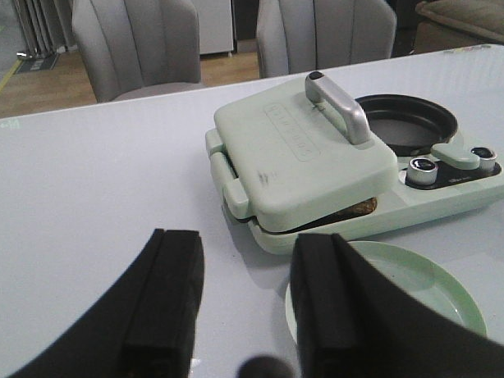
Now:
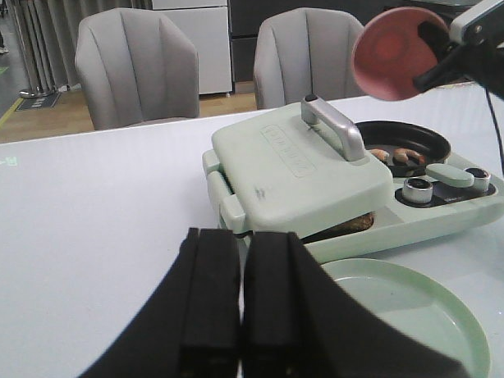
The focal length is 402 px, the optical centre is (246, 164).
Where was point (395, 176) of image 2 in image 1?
[399, 156]
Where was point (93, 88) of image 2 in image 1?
[92, 53]
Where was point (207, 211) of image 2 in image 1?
[211, 192]
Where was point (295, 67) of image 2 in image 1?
[299, 30]
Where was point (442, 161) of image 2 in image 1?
[448, 140]
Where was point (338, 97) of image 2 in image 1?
[343, 62]
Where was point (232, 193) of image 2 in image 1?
[236, 176]
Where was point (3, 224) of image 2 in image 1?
[10, 204]
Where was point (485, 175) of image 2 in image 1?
[491, 154]
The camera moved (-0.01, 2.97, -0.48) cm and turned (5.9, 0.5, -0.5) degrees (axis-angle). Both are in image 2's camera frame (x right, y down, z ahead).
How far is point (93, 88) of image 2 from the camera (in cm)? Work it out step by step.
In image 1: (92, 53)
Lens distortion: small
With the camera's turn undone = (92, 53) rotated by (-5.9, -0.5, 0.5) degrees = (92, 95)
Parallax in y = 95 − 88 = 7 px, too small to triangulate
Estimated depth ≈ 156.9 cm
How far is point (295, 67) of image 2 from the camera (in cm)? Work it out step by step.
In image 1: (299, 30)
Lens distortion: small
With the camera's turn undone = (299, 30) rotated by (-5.9, -0.5, 0.5) degrees = (295, 75)
Parallax in y = 75 − 67 = 8 px, too small to triangulate
Estimated depth ≈ 145.4 cm
